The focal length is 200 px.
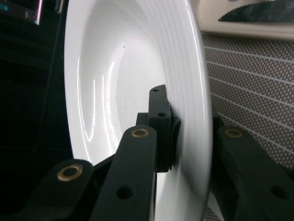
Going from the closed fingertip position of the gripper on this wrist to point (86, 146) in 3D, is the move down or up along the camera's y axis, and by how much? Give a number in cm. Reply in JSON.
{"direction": "down", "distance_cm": 3.1}

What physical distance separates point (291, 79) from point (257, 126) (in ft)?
0.119

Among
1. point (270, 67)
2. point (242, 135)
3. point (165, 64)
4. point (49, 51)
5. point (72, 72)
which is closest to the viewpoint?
point (242, 135)

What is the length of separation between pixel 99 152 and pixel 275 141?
6.31 inches

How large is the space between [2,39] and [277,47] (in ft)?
6.771

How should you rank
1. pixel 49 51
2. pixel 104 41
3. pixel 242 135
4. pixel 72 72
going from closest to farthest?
pixel 242 135 → pixel 104 41 → pixel 72 72 → pixel 49 51

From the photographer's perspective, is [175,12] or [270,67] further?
[270,67]

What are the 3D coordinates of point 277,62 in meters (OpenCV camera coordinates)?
(0.086, -0.032, 0.125)

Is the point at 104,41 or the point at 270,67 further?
the point at 104,41

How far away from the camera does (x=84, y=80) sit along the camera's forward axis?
0.682ft

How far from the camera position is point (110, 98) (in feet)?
0.667

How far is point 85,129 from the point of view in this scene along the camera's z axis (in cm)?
21.1

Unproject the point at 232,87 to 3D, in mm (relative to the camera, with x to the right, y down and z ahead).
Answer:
(68, -19, 153)

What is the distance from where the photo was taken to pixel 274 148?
11.9 cm

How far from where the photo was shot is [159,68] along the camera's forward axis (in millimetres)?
140

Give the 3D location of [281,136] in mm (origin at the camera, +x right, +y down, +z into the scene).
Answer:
(83, 16, 116)

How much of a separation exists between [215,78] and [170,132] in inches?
4.25

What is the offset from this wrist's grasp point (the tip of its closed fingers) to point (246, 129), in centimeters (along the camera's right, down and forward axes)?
(5.2, 0.7, 2.6)

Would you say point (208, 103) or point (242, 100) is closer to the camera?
point (208, 103)

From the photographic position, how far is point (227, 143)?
0.066 meters

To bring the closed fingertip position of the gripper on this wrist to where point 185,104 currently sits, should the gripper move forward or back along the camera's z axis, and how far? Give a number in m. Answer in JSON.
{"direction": "back", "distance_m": 0.033}

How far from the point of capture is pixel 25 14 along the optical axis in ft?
4.594

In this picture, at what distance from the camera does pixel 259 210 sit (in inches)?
1.76

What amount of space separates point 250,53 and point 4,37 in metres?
2.029

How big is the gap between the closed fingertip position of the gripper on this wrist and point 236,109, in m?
0.062

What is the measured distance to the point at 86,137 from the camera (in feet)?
0.693

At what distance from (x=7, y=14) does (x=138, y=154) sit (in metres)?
1.718
